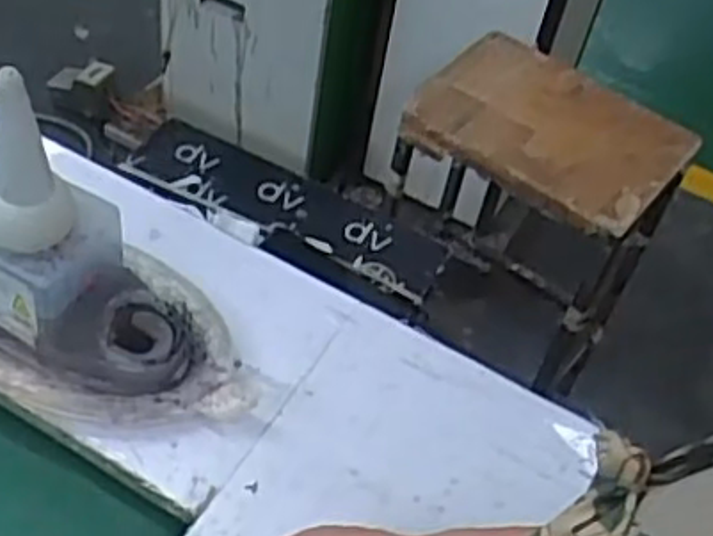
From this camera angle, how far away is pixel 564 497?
837 millimetres

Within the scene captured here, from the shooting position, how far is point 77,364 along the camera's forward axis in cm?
82.9

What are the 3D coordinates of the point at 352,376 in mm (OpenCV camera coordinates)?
(-3, 93, 888)

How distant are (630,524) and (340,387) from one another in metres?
0.546

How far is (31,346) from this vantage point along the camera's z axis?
2.723ft

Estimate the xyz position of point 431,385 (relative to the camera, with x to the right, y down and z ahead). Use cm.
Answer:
(6.4, 10.1, 89.3)

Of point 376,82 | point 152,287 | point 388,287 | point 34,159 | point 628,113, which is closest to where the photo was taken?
point 34,159

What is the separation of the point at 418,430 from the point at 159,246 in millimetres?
288

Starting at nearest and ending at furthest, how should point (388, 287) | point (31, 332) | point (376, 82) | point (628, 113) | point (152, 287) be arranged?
point (31, 332) < point (152, 287) < point (388, 287) < point (628, 113) < point (376, 82)

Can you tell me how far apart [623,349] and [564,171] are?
0.719 m

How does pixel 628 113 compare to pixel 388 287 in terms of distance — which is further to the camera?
pixel 628 113

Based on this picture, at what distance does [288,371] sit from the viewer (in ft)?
2.891

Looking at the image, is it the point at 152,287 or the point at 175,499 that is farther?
the point at 152,287

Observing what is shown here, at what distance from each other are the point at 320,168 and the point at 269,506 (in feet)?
4.156

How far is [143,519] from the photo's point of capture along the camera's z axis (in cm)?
82.5

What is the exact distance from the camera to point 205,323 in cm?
87.4

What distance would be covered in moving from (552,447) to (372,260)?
33.8 cm

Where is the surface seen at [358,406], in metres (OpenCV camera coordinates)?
(0.001, 0.116, 0.870)

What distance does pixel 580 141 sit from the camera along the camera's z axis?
1.378 meters

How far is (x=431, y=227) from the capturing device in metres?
1.869

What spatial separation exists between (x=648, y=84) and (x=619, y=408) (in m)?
0.897

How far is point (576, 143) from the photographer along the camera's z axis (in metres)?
1.376
